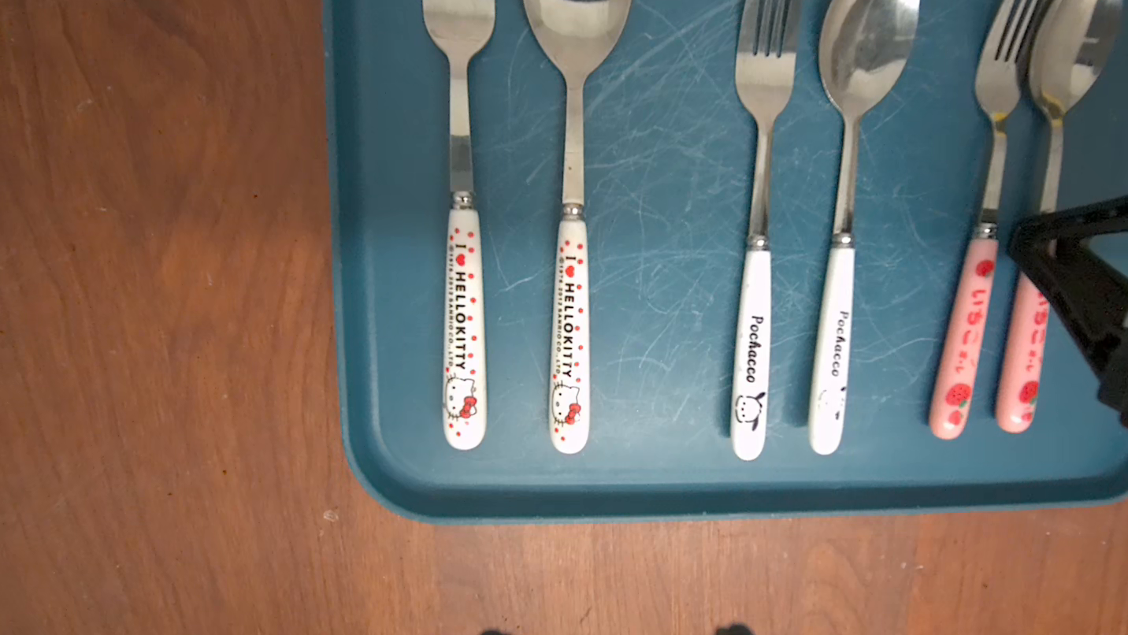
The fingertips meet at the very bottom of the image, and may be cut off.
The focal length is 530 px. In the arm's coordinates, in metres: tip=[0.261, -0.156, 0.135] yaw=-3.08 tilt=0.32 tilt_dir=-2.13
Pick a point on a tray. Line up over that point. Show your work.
Tray: at (692, 492)
Spot straight below the gripper: (568, 417)
Offset right in the image ≈ 0.053 m
Offset up in the image ≈ -0.039 m
Image right, in the arm's axes = (cos(yaw), sin(yaw)) = (cos(-3.08), sin(-3.08)) = (-0.998, -0.062)
Image up, in the arm's axes = (-sin(yaw), cos(yaw)) = (0.062, -0.998)
Move = offset right × image right + offset up × image up = 0.053 × (-0.998, -0.062) + (-0.039) × (0.062, -0.998) = (-0.055, 0.036) m
New position = tip + move = (0.261, -0.156) + (-0.055, 0.036) = (0.206, -0.120) m
Length of the move = √((-0.055)² + 0.036²) = 0.066 m
Lined up before moving (within 0.02 m)? 0.066 ≥ 0.02, so no
